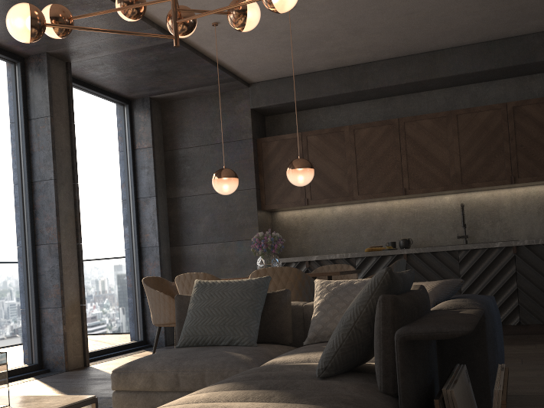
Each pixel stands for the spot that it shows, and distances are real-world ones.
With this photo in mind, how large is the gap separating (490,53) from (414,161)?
134cm

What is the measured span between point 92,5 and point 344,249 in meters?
4.09

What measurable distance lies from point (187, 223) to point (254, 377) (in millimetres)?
5755

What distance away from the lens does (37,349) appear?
6190mm

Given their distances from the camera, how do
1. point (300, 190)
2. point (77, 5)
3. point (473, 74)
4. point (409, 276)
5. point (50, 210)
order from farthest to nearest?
point (300, 190) → point (473, 74) → point (50, 210) → point (77, 5) → point (409, 276)

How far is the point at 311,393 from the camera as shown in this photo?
2.20 m

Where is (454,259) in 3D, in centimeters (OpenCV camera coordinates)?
(191, 59, 711)

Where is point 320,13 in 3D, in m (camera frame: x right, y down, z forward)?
(0.42, -1.68, 6.16)

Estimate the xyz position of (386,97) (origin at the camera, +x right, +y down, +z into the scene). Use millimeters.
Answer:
(1333, -1237, 8087)

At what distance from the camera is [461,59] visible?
7352mm

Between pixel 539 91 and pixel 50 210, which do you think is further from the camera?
pixel 539 91

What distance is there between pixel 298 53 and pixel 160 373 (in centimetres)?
454

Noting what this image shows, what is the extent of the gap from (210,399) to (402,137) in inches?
229

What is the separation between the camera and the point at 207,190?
27.1ft

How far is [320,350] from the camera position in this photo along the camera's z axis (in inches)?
134

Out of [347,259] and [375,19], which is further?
[347,259]

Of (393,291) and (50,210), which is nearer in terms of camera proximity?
(393,291)

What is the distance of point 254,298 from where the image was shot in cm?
400

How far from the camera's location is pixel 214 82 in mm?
7836

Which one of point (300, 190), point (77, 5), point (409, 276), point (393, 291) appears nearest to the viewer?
point (393, 291)

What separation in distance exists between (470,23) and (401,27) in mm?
671

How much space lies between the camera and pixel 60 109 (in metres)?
6.58

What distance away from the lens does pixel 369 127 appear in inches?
306
